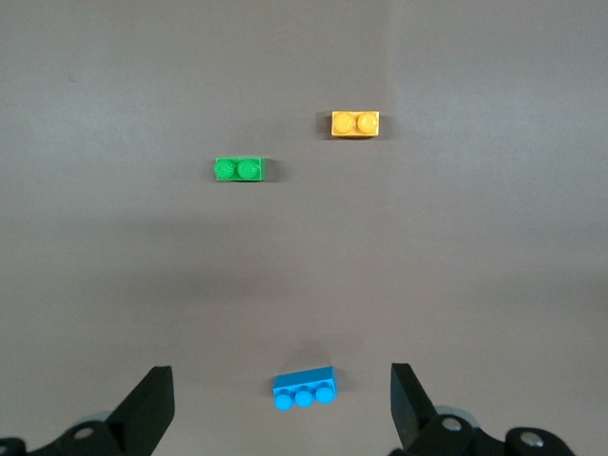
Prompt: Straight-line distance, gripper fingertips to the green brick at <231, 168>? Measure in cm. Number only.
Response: 36.9

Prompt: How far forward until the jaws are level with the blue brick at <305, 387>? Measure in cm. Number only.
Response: 37.3

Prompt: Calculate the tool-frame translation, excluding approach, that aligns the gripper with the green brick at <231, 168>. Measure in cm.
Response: left 9.1, then up 11.8

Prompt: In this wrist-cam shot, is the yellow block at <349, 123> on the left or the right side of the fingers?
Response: right

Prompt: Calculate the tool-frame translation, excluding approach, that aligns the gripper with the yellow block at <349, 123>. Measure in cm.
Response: right 6.5, then up 17.6

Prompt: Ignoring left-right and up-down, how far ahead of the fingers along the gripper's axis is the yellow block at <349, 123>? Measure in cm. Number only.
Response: 33.7

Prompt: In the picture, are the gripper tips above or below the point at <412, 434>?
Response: above

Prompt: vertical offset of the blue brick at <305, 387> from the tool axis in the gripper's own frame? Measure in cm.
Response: down 20.5

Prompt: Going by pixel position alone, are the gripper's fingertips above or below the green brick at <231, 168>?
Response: below

